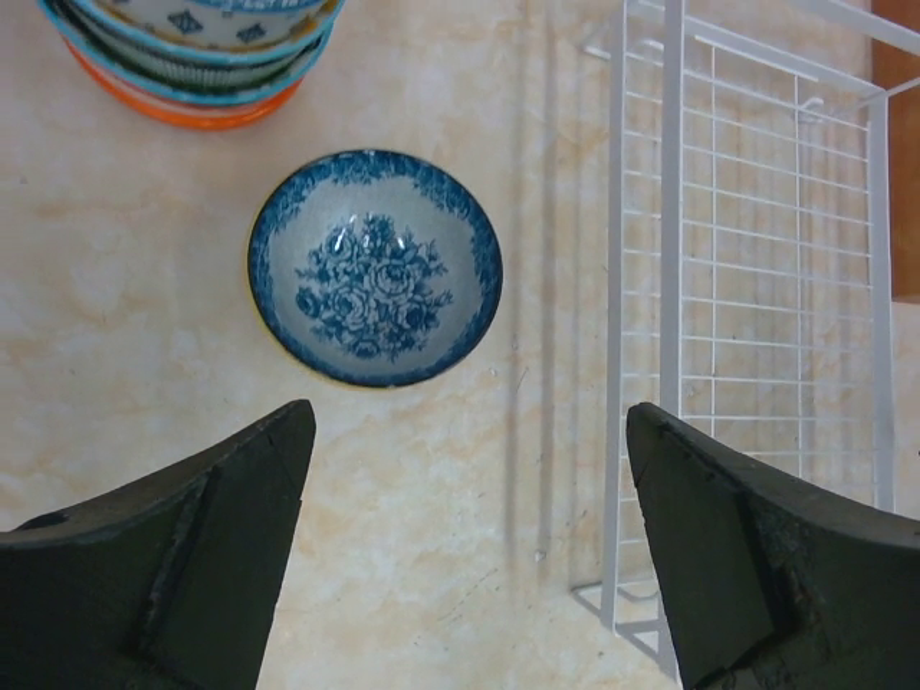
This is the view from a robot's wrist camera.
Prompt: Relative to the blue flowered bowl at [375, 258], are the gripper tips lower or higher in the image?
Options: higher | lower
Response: lower

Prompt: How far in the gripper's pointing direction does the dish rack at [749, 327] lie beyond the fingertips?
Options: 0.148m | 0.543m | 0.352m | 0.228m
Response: 0.228m

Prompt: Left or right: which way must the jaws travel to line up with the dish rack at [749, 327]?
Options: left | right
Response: right

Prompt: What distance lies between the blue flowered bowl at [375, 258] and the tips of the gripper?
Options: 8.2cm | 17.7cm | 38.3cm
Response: 17.7cm

